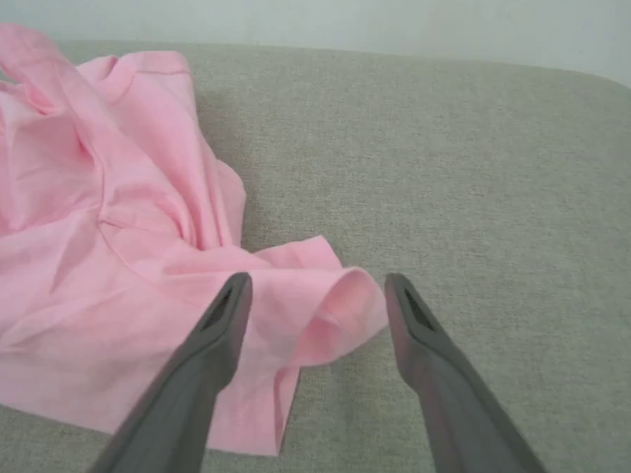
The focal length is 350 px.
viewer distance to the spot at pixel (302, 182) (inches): 8.8
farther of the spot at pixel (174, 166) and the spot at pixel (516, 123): spot at pixel (516, 123)
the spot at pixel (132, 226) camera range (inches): 5.3
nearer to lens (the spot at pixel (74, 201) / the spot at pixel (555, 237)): spot at pixel (74, 201)
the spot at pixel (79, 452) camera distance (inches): 5.6
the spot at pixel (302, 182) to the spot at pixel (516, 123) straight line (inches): 7.3
